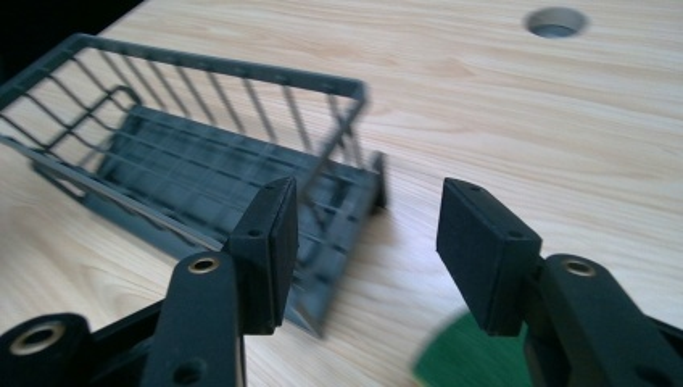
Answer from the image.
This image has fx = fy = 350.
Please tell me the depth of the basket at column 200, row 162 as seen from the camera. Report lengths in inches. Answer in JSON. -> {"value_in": 9.8}
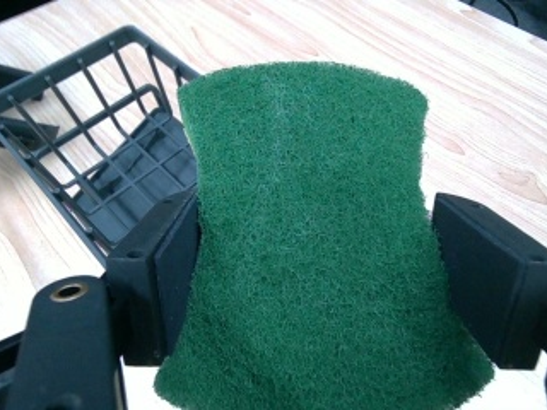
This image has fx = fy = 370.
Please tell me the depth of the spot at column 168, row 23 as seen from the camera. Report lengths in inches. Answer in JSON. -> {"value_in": 15.3}
